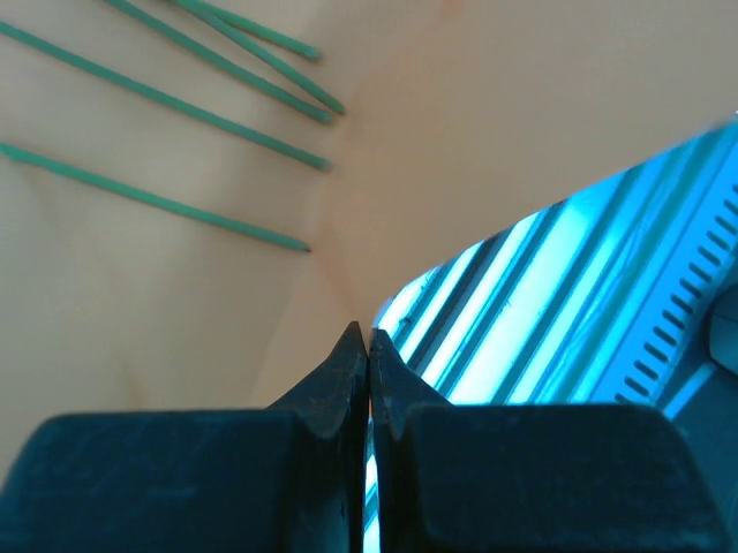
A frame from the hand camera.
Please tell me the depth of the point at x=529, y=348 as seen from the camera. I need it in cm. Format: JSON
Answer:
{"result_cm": 24.4}
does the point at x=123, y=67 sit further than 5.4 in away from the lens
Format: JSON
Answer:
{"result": true}
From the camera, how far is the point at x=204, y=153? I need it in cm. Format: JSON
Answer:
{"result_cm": 21.6}
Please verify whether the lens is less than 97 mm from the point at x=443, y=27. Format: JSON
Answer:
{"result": false}
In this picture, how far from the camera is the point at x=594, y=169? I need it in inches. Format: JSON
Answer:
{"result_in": 10.0}
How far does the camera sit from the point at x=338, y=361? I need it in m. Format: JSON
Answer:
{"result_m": 0.108}
